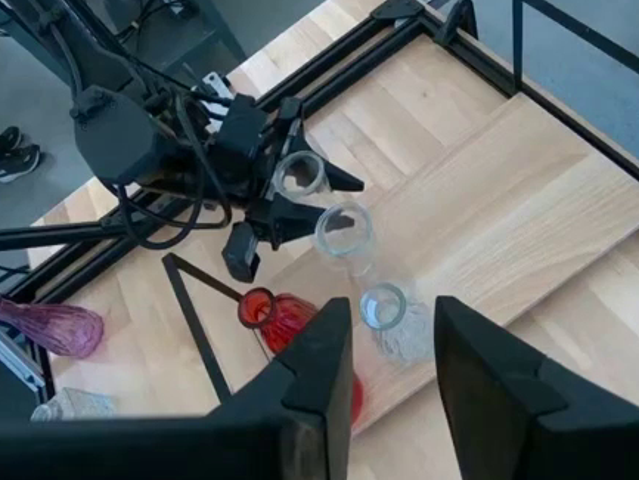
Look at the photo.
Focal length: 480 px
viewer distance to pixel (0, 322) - 68.1 centimeters.
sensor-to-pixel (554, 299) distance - 47.0 centimeters.
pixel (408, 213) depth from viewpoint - 52.6 centimeters.
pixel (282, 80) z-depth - 73.4 centimeters.
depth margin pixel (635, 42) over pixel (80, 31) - 105.4 centimeters.
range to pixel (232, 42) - 198.2 centimeters.
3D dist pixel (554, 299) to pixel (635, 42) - 145.5 centimeters.
